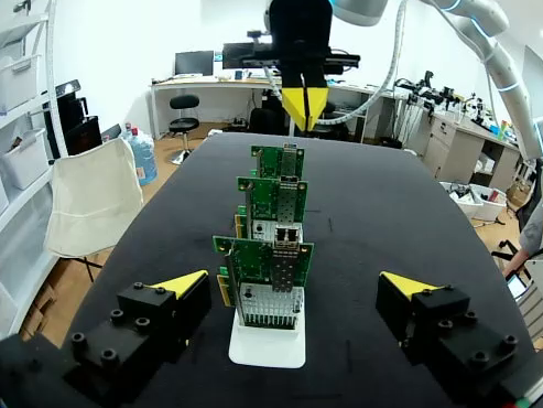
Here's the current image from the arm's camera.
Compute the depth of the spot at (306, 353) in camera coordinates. 21.1 cm
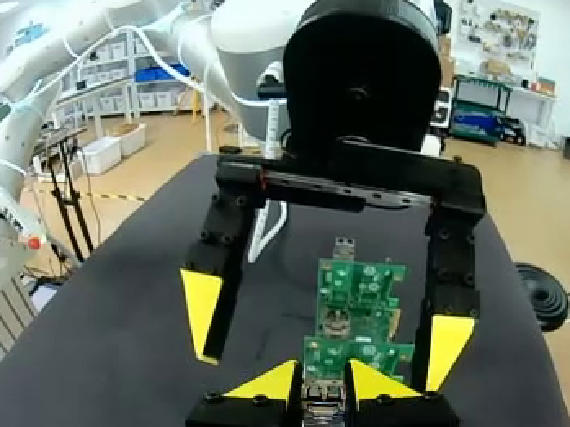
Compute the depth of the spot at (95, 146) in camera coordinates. 302.5 cm
